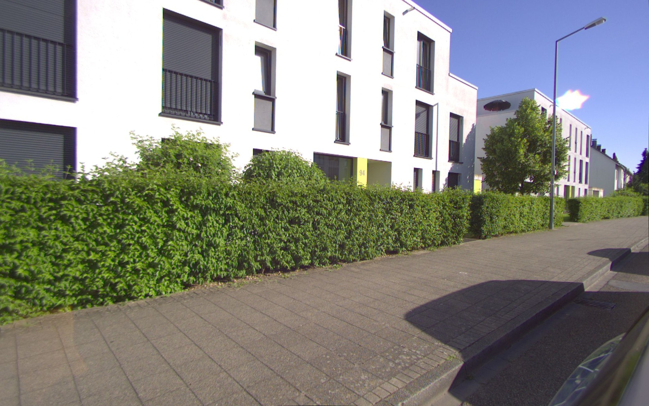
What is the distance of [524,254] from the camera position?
813cm

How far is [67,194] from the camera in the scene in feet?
11.9

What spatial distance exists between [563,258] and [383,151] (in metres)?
6.84

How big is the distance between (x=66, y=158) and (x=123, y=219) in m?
3.91

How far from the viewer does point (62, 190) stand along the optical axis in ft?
12.0

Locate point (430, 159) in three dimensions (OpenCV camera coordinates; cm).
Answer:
(499, -171, 1516)

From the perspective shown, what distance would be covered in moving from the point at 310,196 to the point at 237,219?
1.36 m

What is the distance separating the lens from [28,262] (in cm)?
349

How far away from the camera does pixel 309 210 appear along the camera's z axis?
19.5 feet

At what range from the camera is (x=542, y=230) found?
13.8m

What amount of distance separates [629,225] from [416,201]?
54.5 ft

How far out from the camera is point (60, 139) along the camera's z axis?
659 cm

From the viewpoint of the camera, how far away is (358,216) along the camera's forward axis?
6.66 meters

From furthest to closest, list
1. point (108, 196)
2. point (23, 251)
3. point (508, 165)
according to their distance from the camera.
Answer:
1. point (508, 165)
2. point (108, 196)
3. point (23, 251)

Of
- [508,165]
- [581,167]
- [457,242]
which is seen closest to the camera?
[457,242]

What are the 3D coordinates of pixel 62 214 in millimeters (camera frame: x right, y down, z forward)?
(-2815, 158, 3659)

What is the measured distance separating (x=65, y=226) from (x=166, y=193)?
109 centimetres

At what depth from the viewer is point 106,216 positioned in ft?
12.8

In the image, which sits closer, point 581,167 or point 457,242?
point 457,242

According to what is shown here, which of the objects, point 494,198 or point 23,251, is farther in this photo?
point 494,198

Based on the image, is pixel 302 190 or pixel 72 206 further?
pixel 302 190

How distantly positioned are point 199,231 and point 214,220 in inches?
10.4

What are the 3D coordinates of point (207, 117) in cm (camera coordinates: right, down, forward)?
(-288, -200, 857)
